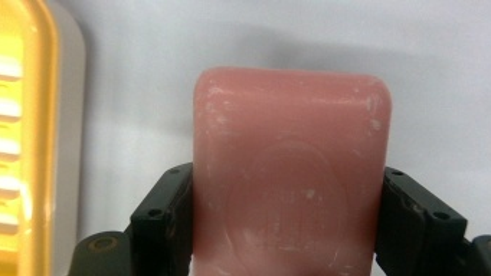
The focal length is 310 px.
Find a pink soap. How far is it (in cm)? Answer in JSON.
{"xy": [291, 125], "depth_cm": 6.9}
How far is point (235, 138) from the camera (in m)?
0.070
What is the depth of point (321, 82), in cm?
7.1
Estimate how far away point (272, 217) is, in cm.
7.3
